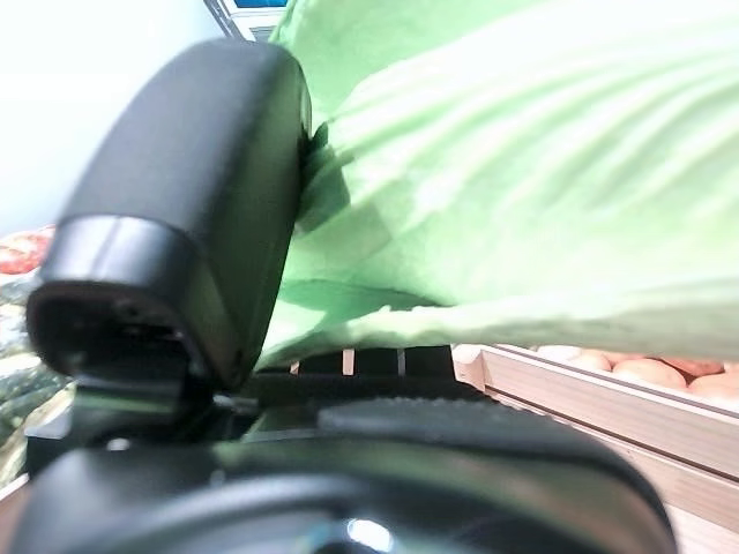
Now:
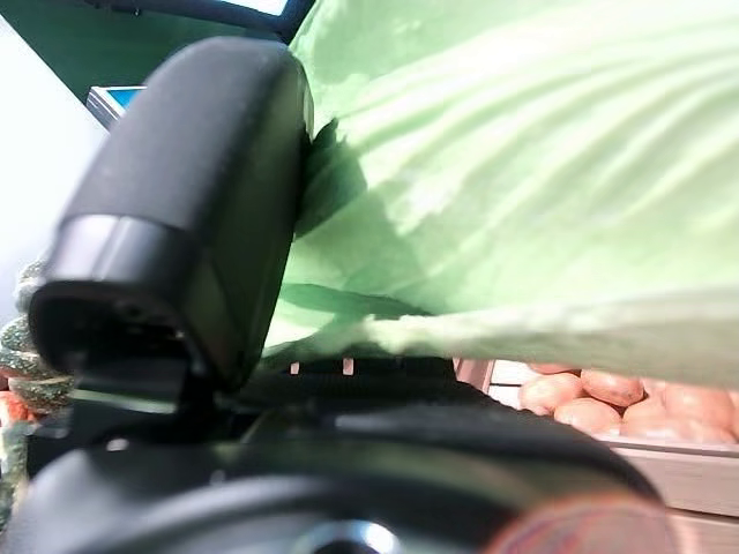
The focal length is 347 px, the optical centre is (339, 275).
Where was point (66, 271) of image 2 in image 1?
on the gripper
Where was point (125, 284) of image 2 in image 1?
on the gripper
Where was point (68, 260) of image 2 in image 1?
on the gripper
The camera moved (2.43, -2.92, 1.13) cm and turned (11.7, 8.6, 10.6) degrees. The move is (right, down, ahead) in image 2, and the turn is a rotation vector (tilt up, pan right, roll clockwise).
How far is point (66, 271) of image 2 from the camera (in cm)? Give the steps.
Same point in image 1: it moves with the camera, so can't triangulate
Estimated depth ≈ 4.3 cm
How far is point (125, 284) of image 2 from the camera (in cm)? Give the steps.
Same point in image 1: it moves with the camera, so can't triangulate
Estimated depth ≈ 4.3 cm
